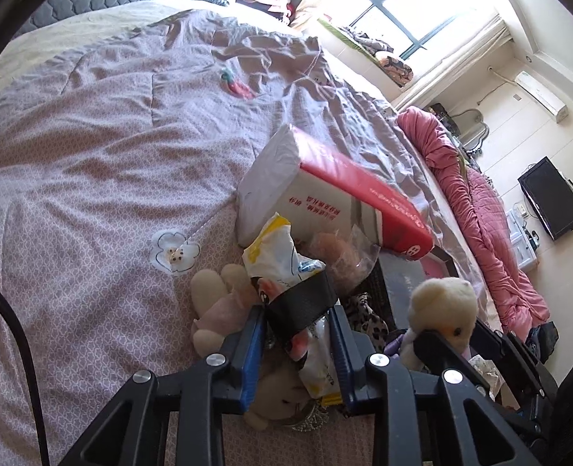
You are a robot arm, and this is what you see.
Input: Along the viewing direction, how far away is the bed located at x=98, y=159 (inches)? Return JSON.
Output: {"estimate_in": 5.6}
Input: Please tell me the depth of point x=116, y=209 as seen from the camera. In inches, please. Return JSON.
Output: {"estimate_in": 5.3}
